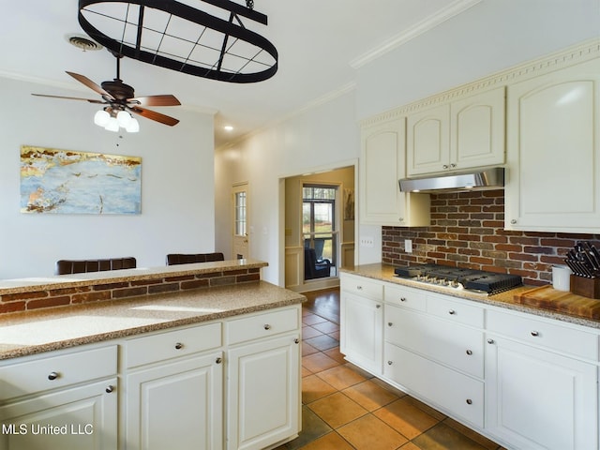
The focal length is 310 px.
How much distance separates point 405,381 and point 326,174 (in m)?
3.98

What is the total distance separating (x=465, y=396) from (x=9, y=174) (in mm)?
4689

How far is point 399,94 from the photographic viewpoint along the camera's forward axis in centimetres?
271

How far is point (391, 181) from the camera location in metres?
2.71

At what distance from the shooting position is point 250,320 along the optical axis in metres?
1.67

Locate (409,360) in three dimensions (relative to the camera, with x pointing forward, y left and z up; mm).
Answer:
(2326, -824, -1022)

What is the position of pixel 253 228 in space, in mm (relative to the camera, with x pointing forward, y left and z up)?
(5777, 869, -61)

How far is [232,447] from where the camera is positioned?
1621 millimetres

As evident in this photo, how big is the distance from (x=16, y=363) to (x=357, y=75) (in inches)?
131

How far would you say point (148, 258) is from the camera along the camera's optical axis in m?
4.12

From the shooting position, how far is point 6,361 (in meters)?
1.14

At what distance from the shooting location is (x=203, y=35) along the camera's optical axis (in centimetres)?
264

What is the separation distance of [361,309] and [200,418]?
1.58 meters

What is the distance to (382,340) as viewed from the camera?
8.30 ft

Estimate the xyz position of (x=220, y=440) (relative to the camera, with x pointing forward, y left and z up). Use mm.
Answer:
(1588, 408, -1108)

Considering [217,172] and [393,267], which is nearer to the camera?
[393,267]

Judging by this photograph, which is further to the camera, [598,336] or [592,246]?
[592,246]

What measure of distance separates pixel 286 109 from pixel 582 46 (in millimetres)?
3339

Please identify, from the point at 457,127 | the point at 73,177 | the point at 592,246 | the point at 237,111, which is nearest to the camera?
the point at 592,246

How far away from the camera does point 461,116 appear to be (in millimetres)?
2203

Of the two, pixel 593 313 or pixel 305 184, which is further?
pixel 305 184

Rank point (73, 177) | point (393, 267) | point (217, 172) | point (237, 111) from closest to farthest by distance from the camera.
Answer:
1. point (393, 267)
2. point (73, 177)
3. point (237, 111)
4. point (217, 172)

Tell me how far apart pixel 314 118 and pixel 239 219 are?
10.1 feet
